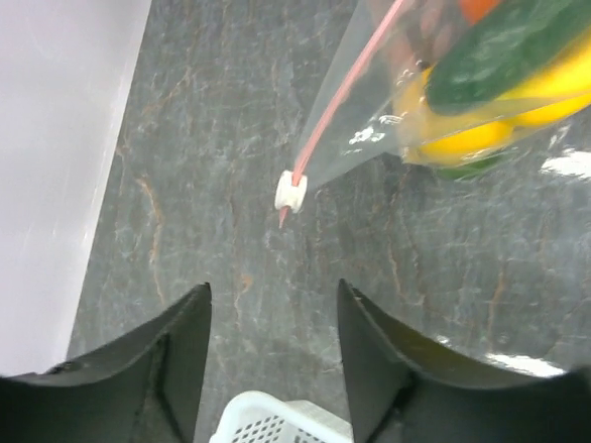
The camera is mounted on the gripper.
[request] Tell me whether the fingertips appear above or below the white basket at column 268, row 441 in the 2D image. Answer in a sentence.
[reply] In the 2D image, the fingertips are above the white basket at column 268, row 441.
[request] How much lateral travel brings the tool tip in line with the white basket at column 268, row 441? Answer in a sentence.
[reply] Measured left/right from the fingertips, the white basket at column 268, row 441 sits 0.8 cm to the left.
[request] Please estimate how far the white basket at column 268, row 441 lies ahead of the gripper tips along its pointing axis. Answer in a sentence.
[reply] In the pointing direction, the distance still to close between the jaws and the white basket at column 268, row 441 is 2.1 cm.
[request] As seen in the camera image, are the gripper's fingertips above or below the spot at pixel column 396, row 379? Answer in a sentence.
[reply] In the camera image, the gripper's fingertips are above the spot at pixel column 396, row 379.
